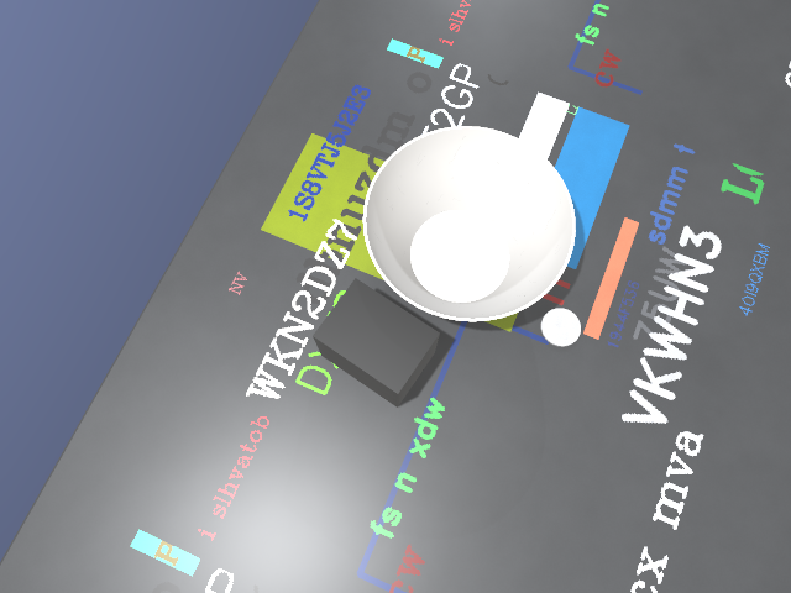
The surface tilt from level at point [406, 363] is 0 degrees.
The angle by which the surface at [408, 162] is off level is 69 degrees.
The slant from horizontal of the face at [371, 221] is 69 degrees.
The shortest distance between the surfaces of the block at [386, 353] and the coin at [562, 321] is 3 inches.
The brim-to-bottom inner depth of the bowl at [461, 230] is 2 inches.
